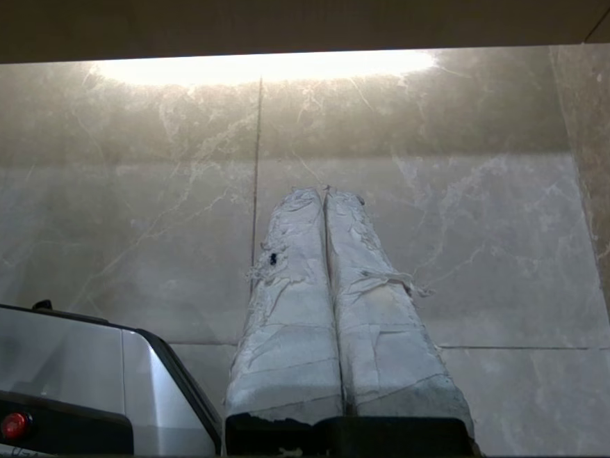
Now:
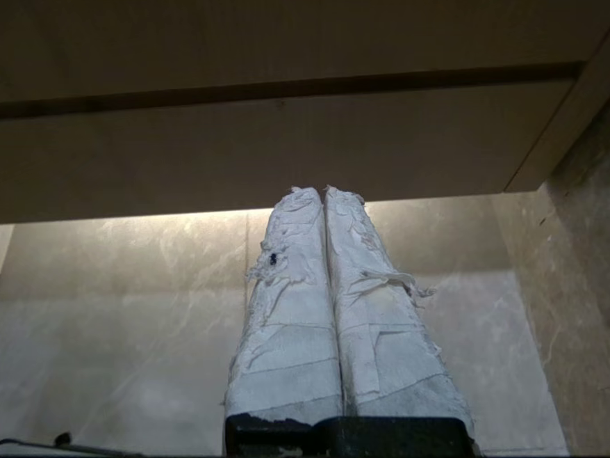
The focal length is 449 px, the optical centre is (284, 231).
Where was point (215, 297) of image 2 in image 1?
[220, 170]
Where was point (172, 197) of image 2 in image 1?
[169, 29]
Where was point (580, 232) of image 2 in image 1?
out of view
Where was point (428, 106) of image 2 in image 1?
out of view
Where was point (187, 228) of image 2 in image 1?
[191, 93]
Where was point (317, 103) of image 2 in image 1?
out of view
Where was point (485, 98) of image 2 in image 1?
out of view
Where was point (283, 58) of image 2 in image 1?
out of view
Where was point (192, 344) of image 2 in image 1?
[193, 221]
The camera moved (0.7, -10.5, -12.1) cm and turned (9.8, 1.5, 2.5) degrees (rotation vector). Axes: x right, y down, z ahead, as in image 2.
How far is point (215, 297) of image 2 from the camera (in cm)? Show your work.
Match in image 1: (220, 170)
Lens distortion: small
Corrected for the turn = (220, 170) rotated by (-9.8, -1.5, -2.5) degrees = (208, 250)
Shift in y = 250 − 297 = -47 px
Pixels from centre = 250 − 231 = 19 px
Depth = (focal length × move down − pixels from centre × move ahead) ÷ shift = (449 × (-10.5) − 19 × (-12.1)) ÷ (-47) = (-4714.5 − (-229.9)) ÷ (-47) = -4484.6 ÷ (-47) = 95.4 cm
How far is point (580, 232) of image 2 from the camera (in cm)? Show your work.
Match in image 1: out of view, so can't triangulate
Depth ≈ 70.6 cm
